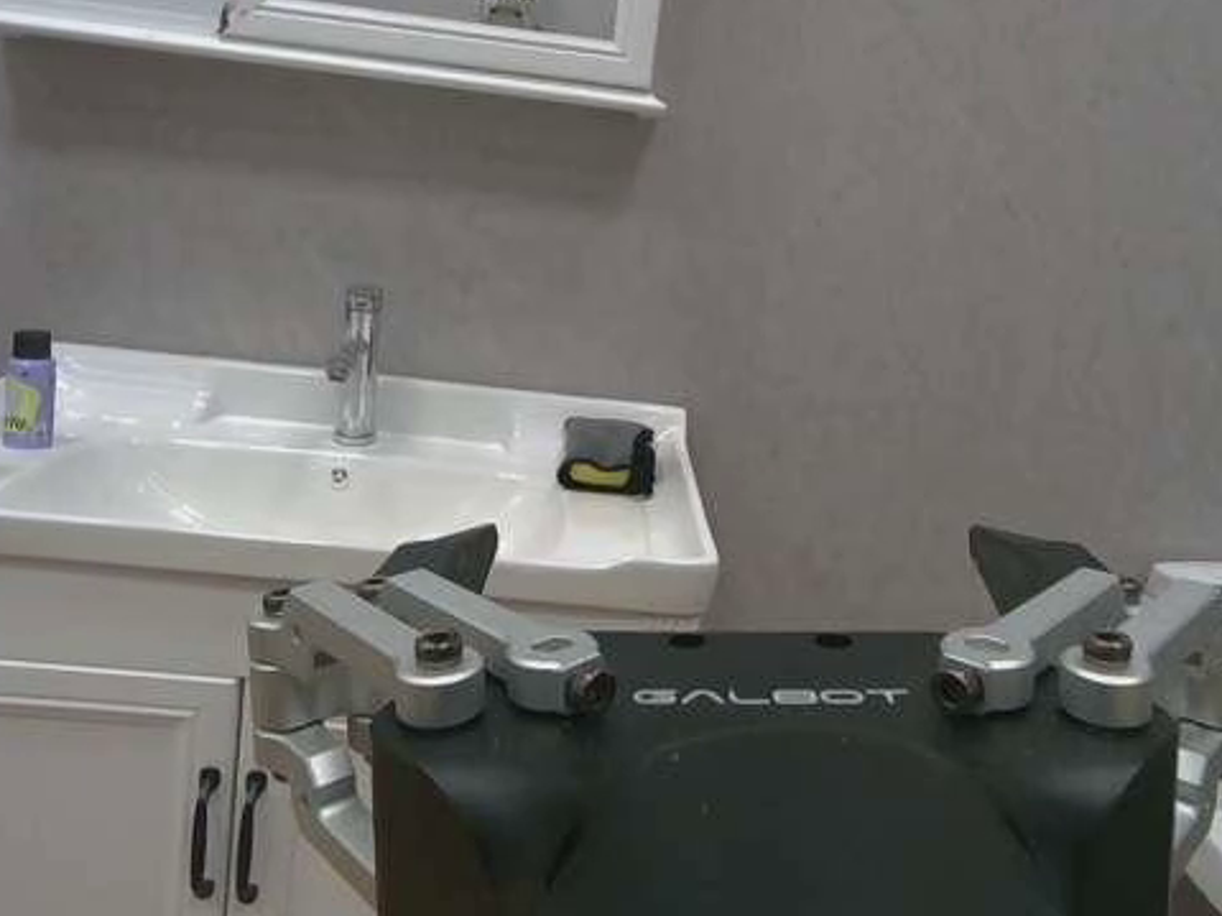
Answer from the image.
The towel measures 10.5 centimetres across.
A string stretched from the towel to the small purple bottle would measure 60.3 centimetres.
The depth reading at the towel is 113.8 centimetres.
